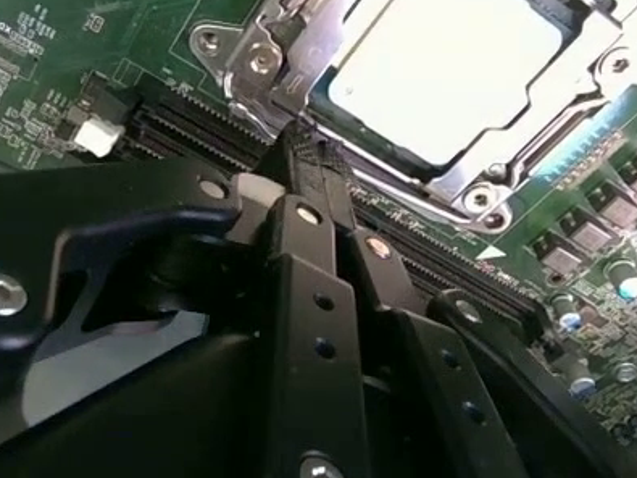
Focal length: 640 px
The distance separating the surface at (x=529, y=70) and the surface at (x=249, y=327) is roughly 97 millimeters.
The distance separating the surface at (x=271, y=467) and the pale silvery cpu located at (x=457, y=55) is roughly 112 millimeters.
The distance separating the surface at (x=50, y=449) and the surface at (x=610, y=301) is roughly 188 millimeters.
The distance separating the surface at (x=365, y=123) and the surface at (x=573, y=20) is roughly 52 millimeters.
